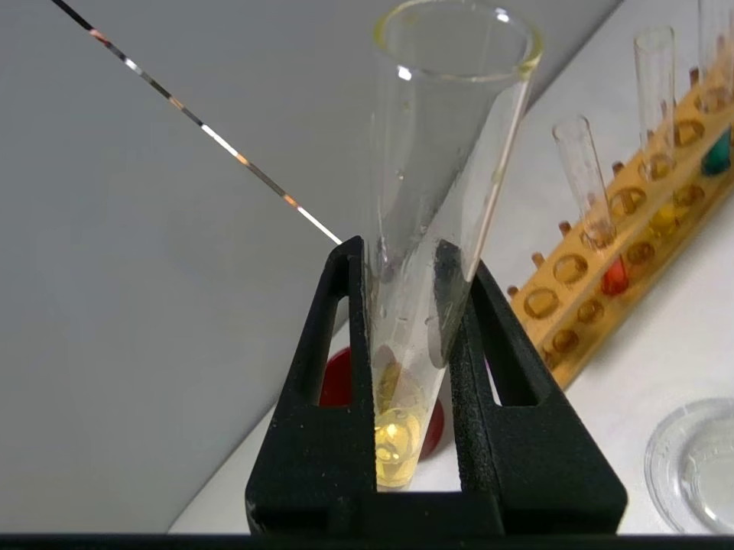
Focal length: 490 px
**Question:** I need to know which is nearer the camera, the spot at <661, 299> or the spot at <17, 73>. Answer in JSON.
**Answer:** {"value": "spot at <17, 73>"}

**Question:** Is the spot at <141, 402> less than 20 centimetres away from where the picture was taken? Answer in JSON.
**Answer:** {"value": false}

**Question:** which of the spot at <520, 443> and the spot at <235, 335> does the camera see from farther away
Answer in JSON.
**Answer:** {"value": "spot at <235, 335>"}

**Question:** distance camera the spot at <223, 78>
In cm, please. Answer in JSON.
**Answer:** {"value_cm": 35.3}

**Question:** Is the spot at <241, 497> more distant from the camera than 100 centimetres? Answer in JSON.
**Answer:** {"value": false}

